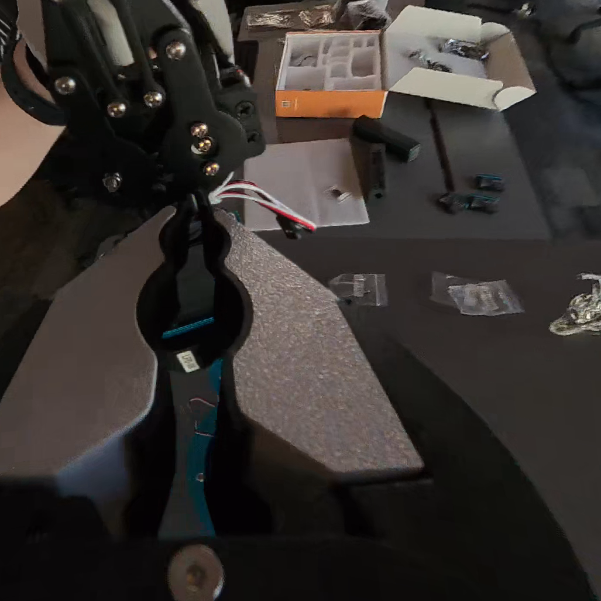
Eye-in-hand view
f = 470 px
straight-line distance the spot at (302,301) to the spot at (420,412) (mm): 30
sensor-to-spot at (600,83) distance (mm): 2493
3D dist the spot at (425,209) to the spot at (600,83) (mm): 1959
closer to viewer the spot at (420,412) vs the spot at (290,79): spot at (420,412)
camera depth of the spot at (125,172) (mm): 131
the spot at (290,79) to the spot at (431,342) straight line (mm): 1074
